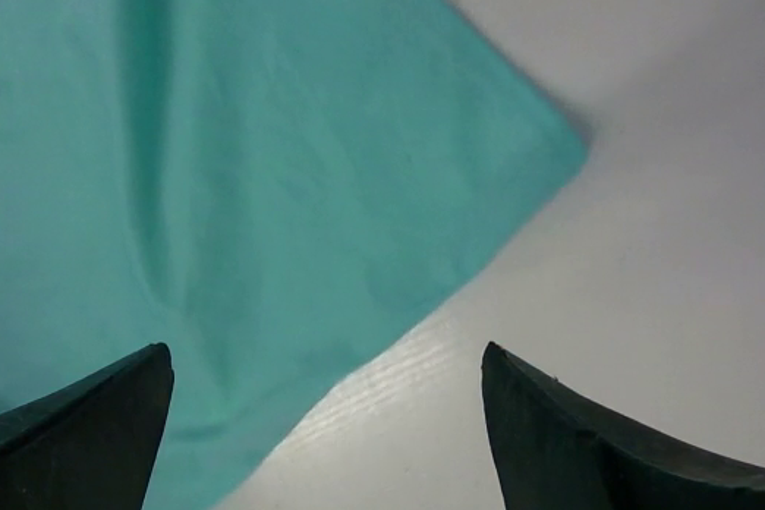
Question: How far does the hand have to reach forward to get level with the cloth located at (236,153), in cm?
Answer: 19

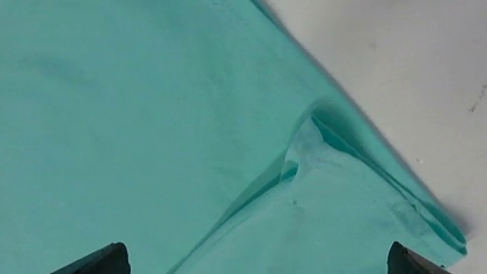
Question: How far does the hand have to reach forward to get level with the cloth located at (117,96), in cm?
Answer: 14

